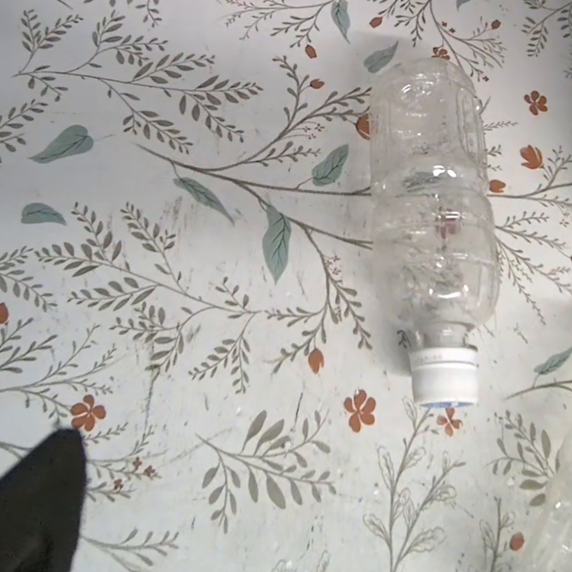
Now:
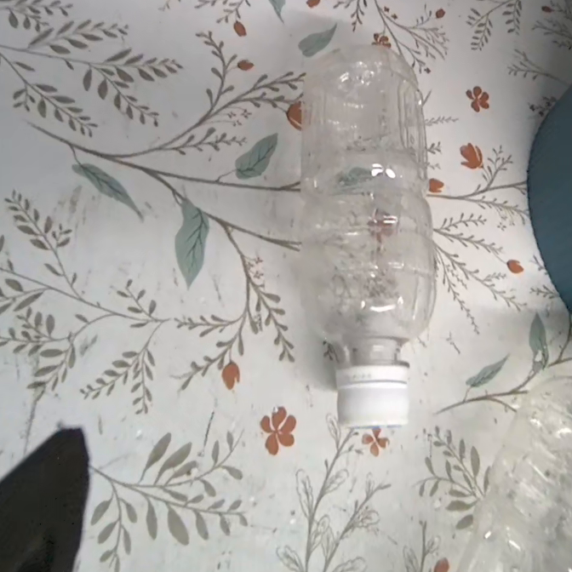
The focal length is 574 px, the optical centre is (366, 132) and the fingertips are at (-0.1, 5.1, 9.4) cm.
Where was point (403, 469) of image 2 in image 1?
[476, 449]
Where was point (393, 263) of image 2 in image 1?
[457, 254]
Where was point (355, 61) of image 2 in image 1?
[415, 74]
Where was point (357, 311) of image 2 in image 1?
[427, 300]
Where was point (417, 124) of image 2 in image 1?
[476, 129]
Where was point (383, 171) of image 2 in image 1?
[445, 171]
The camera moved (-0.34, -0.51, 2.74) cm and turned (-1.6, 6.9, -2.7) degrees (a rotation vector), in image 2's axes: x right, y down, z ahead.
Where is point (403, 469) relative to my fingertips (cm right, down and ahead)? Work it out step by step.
Match in image 1: (476, 449)
Lens distortion: small
With the camera's turn undone = (476, 449) rotated by (1.6, -6.9, 2.7) degrees = (390, 427)
Parallax in y = 427 - 469 = -42 px
Pixels from centre = 427 - 132 = 295 px
Depth = (focal length × move down - pixels from centre × move ahead) / parallax = (574 × (-0.51) - 295 × 2.74) / (-42) = (-292.74 - 808.3) / (-42) = -1101.04 / (-42) = 26.2 cm
Right of the camera ≈ 1.7 cm
Down from the camera ≈ 14.4 cm
From the fingertips = (right, down, depth) - fingertips = (1.7, 14.4, 26.2) - (-0.1, 5.1, 9.4) = (1.8, 9.3, 16.8) cm
Between the fingers? no
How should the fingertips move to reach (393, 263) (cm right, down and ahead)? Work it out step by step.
Match in image 1: (457, 254)
Lens distortion: small
With the camera's turn undone = (457, 254) rotated by (1.6, -6.9, 2.7) degrees = (381, 239)
Parallax in y = 239 - 263 = -24 px
Pixels from centre = 239 - 132 = 107 px
Depth = (focal length × move down - pixels from centre × move ahead) / parallax = (574 × (-0.51) - 107 × 2.74) / (-24) = (-292.74 - 293.18) / (-24) = -585.92 / (-24) = 24.4 cm
Right of the camera ≈ 1.2 cm
Down from the camera ≈ 5.2 cm
From the fingertips = (right, down, depth) - fingertips = (1.2, 5.2, 24.4) - (-0.1, 5.1, 9.4) = (1.3, 0.1, 15.0) cm
Between the fingers? no
